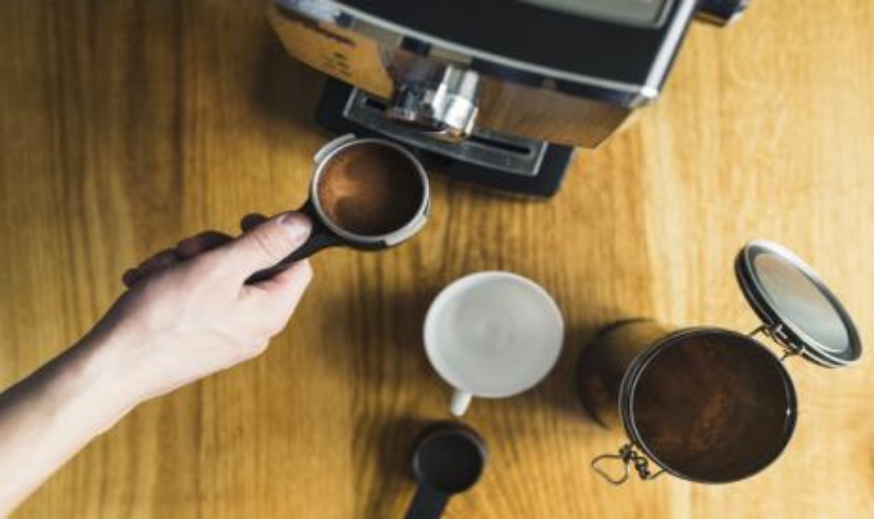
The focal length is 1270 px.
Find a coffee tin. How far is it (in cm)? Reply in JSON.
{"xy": [713, 377], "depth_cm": 81.8}
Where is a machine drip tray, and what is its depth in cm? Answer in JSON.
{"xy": [446, 155], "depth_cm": 86.3}
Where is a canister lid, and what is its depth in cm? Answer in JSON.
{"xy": [795, 305], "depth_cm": 81.1}
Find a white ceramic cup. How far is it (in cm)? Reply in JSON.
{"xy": [493, 335], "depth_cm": 90.6}
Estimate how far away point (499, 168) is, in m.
0.868
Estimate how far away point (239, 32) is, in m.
0.908
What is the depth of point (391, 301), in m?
0.907
